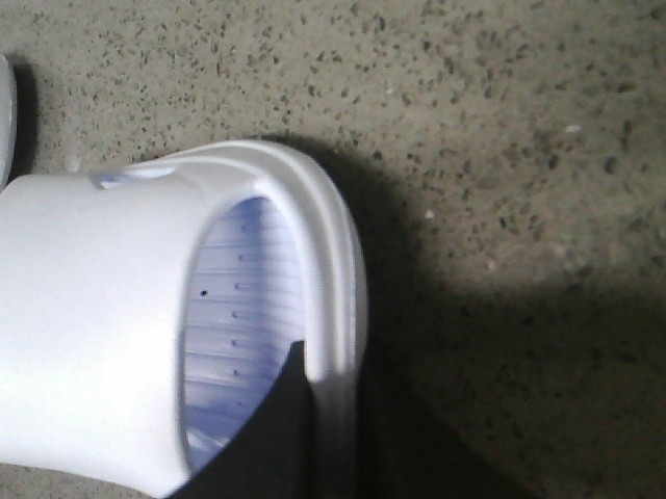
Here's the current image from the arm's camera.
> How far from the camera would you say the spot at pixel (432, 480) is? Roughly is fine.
6 cm.
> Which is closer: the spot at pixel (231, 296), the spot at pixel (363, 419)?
The spot at pixel (363, 419).
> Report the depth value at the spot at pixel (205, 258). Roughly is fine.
15 cm.
